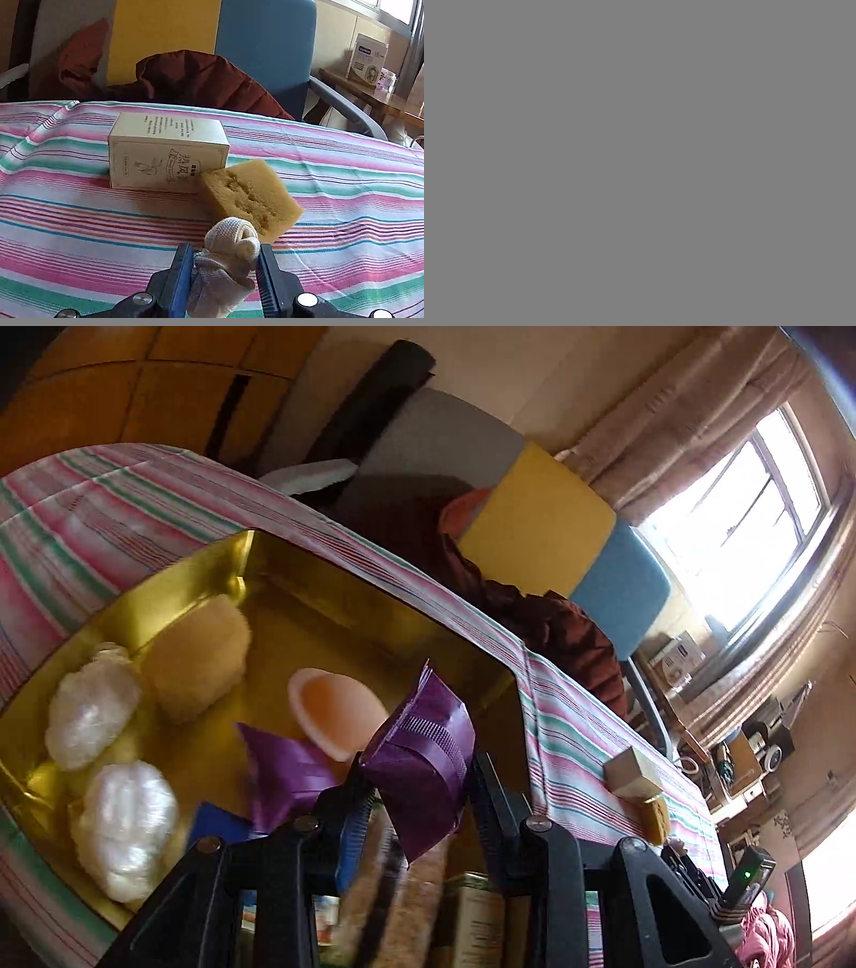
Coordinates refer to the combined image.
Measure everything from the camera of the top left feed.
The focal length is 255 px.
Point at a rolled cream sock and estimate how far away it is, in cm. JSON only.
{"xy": [224, 266], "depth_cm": 10.8}
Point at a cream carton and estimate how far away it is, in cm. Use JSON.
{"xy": [168, 156], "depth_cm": 19.5}
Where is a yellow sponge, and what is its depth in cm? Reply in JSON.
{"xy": [253, 199], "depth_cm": 18.4}
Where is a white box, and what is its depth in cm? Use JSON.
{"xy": [366, 59], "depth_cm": 91.5}
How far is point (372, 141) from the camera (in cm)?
42.2
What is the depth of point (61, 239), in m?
0.150
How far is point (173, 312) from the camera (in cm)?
7.4
